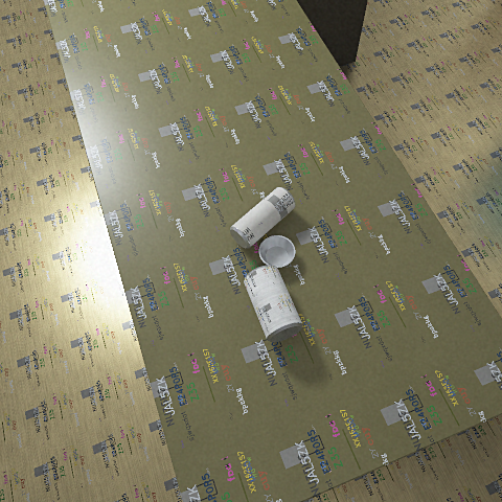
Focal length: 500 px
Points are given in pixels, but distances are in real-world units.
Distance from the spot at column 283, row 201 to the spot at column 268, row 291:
197 mm
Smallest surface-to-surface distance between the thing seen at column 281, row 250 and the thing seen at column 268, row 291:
8 mm
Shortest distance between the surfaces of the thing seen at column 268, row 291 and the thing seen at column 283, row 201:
63 mm
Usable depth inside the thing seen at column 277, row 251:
21 mm
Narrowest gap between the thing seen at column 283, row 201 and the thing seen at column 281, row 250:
9 mm
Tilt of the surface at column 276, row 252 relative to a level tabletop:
1 degree
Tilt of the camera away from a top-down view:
28 degrees
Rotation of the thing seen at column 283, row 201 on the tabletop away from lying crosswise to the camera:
45 degrees
